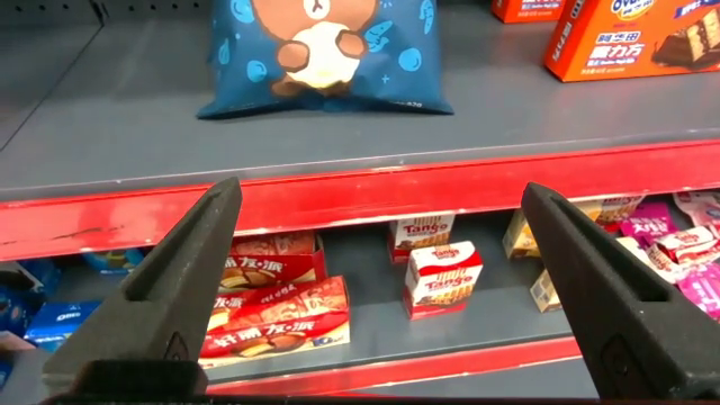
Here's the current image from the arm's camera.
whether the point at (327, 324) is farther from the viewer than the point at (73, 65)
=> Yes
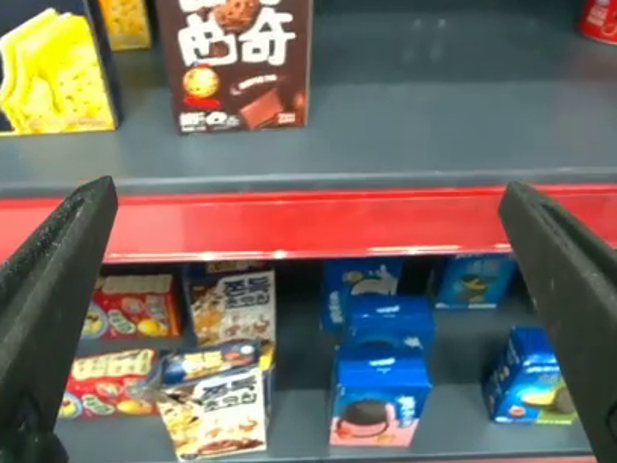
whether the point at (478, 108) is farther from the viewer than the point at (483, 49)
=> No
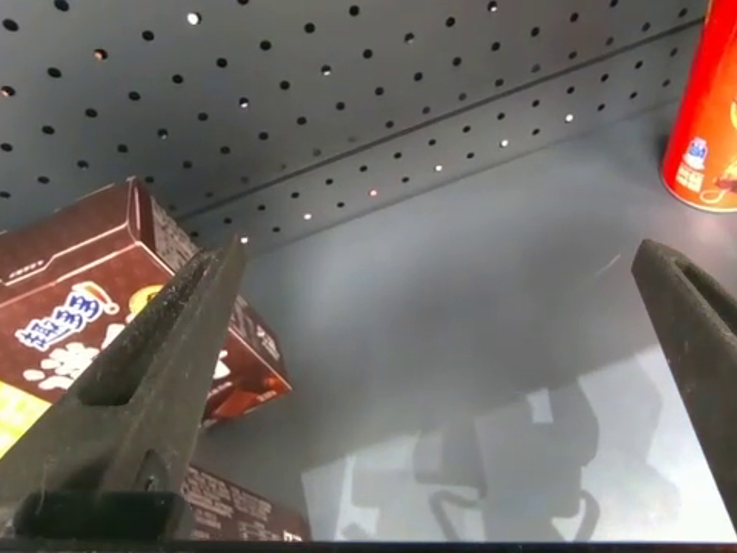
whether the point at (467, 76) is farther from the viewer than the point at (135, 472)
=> Yes
